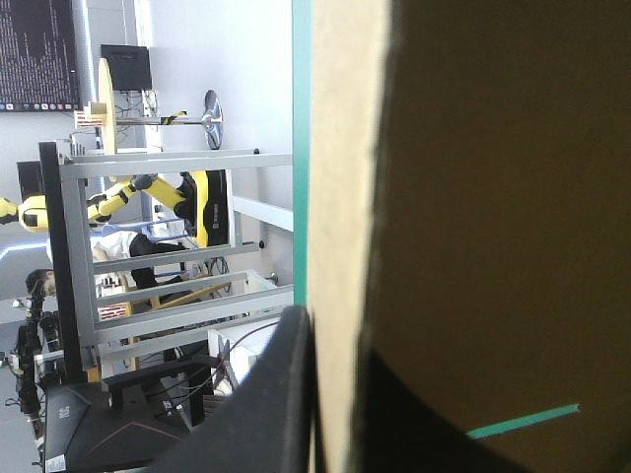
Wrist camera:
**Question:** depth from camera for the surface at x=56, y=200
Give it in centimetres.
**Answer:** It's 133.1 centimetres away.

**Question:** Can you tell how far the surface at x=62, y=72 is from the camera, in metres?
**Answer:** Somewhere near 4.516 metres.

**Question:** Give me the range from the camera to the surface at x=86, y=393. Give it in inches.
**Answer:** About 54.5 inches from the camera.

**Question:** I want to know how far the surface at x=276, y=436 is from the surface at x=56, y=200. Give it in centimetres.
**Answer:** roughly 143.9 centimetres

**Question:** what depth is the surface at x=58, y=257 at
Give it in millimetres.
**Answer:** Estimated at 1334 millimetres.

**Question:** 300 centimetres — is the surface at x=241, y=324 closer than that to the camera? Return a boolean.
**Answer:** true

